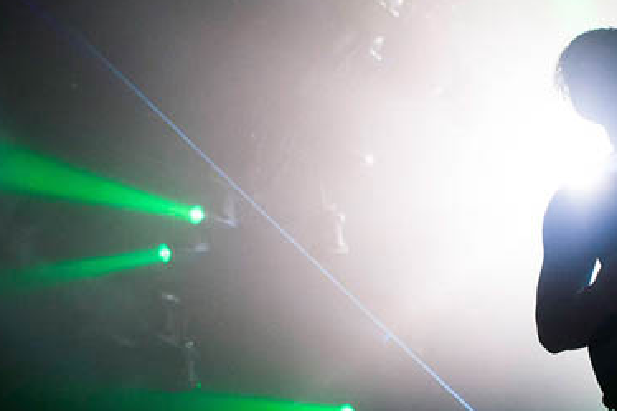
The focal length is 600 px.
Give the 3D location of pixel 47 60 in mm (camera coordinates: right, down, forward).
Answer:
(-2325, -1336, 5866)

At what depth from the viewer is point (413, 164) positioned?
6756 mm

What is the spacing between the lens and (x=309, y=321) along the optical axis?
8152mm

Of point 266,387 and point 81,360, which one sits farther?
point 266,387

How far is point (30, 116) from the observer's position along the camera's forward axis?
603cm

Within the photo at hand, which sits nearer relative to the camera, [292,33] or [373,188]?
[292,33]

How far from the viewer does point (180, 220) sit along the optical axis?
21.7 feet

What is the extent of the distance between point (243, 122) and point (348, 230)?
1.84m

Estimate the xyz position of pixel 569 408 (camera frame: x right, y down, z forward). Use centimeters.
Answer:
(396, 306, 870)

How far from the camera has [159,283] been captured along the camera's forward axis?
701 centimetres

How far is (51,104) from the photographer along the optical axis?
19.9 ft

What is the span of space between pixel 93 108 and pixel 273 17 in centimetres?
196

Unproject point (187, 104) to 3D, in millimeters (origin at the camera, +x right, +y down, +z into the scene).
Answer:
(-1181, -1029, 6312)

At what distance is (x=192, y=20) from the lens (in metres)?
5.82

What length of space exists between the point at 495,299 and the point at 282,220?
10.1ft

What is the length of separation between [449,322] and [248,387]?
2.98m

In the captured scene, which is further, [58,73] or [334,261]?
[334,261]

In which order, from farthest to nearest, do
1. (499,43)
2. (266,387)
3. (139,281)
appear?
1. (266,387)
2. (139,281)
3. (499,43)

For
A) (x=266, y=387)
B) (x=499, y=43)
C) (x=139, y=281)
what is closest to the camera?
(x=499, y=43)

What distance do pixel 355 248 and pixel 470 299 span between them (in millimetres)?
1759

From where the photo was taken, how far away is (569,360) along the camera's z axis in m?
8.04

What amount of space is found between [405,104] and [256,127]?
1.59 meters

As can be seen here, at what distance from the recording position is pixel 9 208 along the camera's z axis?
6.17 m
